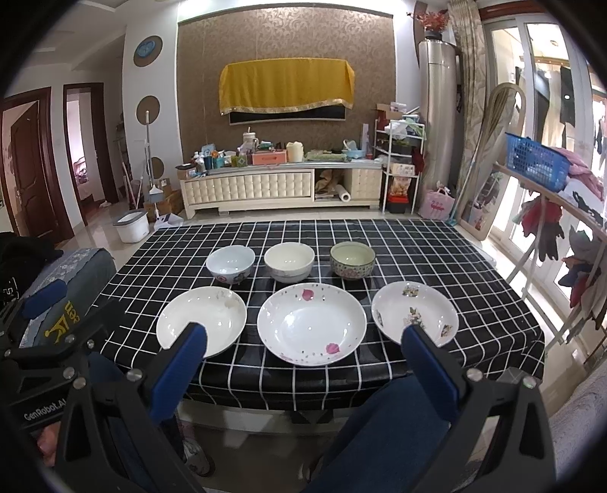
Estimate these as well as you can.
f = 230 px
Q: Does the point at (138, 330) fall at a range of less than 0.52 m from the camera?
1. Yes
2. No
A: 1
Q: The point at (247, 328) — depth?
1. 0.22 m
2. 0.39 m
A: 2
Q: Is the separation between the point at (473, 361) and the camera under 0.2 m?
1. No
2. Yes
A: 1
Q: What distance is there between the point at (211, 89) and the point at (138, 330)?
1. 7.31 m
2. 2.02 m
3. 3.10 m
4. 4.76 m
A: 2
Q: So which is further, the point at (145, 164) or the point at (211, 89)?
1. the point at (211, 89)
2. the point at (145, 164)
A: 2
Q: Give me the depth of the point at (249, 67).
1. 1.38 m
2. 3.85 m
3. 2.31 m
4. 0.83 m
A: 1
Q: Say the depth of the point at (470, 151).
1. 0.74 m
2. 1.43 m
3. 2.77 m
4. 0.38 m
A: 2
